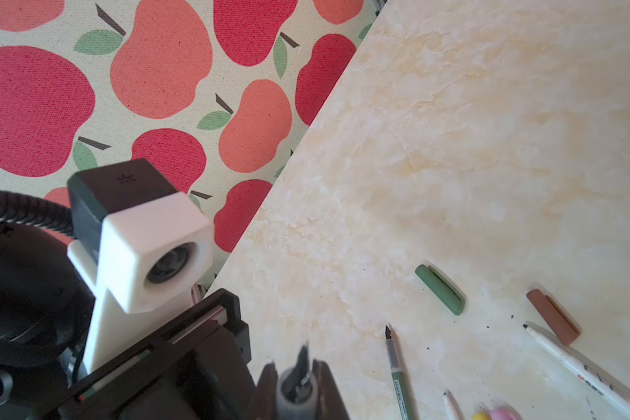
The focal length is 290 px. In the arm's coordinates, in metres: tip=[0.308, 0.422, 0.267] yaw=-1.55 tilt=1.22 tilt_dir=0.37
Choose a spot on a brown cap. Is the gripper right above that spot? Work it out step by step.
Brown cap: at (552, 316)
Going straight down, the gripper lands at: (498, 406)
Gap right in the image ~ 0.062 m
Gap up in the image ~ 0.054 m
Image right, in the arm's axes = (cos(yaw), sin(yaw)) = (cos(-1.55), sin(-1.55)) = (0.021, -1.000)
Image up, in the arm's axes = (-sin(yaw), cos(yaw)) = (1.000, 0.021)
Move = gap right * image right + gap up * image up = 0.062 * (0.021, -1.000) + 0.054 * (1.000, 0.021) = (0.055, -0.061) m
Goal = tip + move = (0.308, 0.422) + (0.055, -0.061) = (0.363, 0.361) m
Distance to move = sqrt(0.055**2 + (-0.061)**2) = 0.082 m
Lined up (within 0.02 m)? 0.082 >= 0.02, so no
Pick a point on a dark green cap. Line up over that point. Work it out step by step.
Dark green cap: at (439, 289)
Going straight down, the gripper lands at: (498, 406)
Gap right in the image ~ -0.015 m
Gap up in the image ~ 0.095 m
Image right, in the arm's axes = (cos(yaw), sin(yaw)) = (cos(-1.55), sin(-1.55)) = (0.021, -1.000)
Image up, in the arm's axes = (-sin(yaw), cos(yaw)) = (1.000, 0.021)
Move = gap right * image right + gap up * image up = -0.015 * (0.021, -1.000) + 0.095 * (1.000, 0.021) = (0.095, 0.017) m
Goal = tip + move = (0.308, 0.422) + (0.095, 0.017) = (0.403, 0.439) m
Distance to move = sqrt(0.095**2 + 0.017**2) = 0.097 m
Lined up before the move (within 0.02 m)? 0.097 >= 0.02, so no
